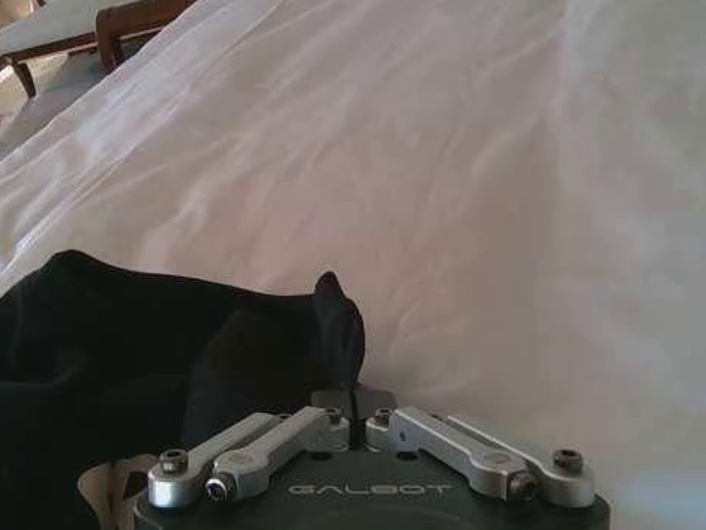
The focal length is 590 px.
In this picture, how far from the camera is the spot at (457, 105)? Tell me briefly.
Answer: I'd estimate 45.5 centimetres.
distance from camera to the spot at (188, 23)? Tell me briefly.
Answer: That's 96.0 centimetres.
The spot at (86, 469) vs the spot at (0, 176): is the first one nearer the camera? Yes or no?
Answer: yes
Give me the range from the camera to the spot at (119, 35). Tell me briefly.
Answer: It's 151.9 centimetres away.
